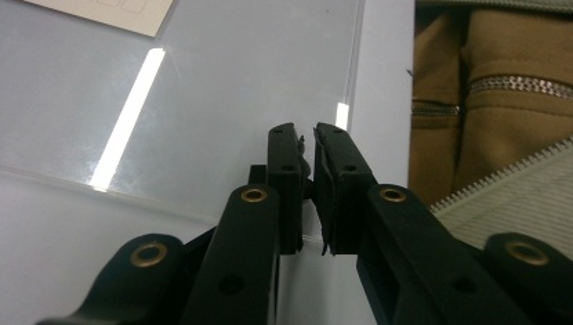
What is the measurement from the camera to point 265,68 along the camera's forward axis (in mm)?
134

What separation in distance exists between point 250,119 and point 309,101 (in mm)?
28

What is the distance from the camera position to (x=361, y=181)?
0.08 m

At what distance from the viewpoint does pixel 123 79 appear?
121 mm

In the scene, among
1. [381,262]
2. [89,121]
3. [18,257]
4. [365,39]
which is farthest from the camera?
[365,39]

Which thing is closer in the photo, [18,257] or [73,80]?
[18,257]

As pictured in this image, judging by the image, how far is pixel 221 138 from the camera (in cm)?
11.8

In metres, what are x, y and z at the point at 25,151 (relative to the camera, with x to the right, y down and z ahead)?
(-0.091, -0.004, 0.104)

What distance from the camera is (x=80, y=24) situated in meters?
0.13

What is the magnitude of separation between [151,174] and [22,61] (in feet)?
0.23

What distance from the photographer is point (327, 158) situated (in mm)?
88

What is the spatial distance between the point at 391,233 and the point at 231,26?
120mm

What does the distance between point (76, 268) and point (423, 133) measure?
17.0 centimetres

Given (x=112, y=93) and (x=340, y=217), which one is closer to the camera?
(x=340, y=217)

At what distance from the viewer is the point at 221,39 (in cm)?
13.6

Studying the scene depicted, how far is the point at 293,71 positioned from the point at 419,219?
0.305ft

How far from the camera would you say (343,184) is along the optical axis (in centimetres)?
7.7

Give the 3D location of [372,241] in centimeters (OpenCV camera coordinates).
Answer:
(2.2, 2.0, 7.6)

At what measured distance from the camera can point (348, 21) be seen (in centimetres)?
15.5

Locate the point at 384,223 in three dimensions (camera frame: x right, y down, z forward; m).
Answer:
(0.021, 0.013, 0.065)

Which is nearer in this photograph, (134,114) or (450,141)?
(134,114)

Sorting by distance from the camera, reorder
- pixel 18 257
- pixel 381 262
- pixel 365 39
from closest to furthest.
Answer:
1. pixel 381 262
2. pixel 18 257
3. pixel 365 39

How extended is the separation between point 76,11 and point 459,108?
196mm
